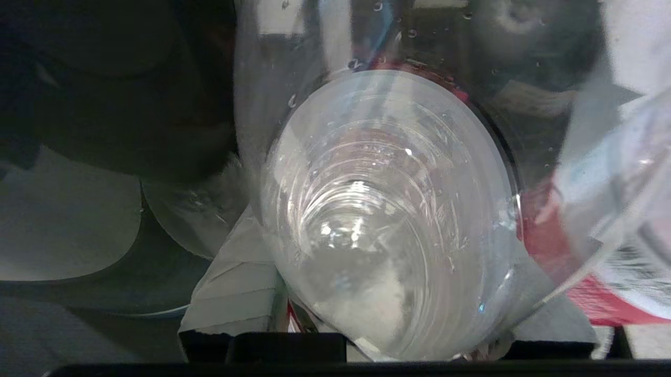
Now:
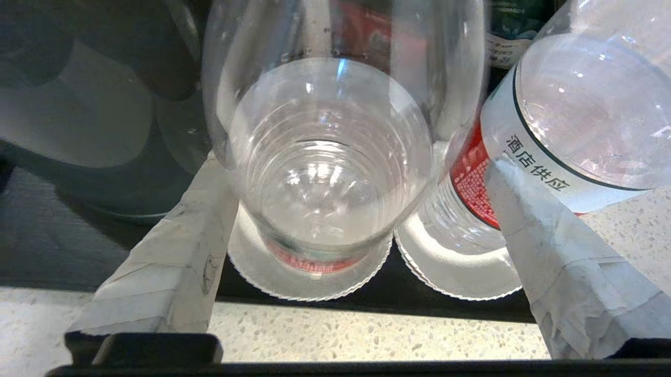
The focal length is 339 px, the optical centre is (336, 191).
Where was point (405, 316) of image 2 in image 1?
out of view
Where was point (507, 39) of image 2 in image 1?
[552, 91]
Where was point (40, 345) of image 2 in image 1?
out of view
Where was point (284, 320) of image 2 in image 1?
out of view
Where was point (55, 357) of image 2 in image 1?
out of view
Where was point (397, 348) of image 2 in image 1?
out of view
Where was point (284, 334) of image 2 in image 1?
out of view
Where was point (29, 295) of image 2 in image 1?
out of view
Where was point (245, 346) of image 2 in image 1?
out of view
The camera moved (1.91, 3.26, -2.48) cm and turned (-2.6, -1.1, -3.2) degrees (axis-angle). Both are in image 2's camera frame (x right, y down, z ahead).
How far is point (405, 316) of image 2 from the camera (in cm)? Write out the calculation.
Match in image 1: out of view, so can't triangulate
Depth ≈ 19.8 cm
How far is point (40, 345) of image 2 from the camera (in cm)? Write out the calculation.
Match in image 1: out of view, so can't triangulate
Depth ≈ 17.9 cm
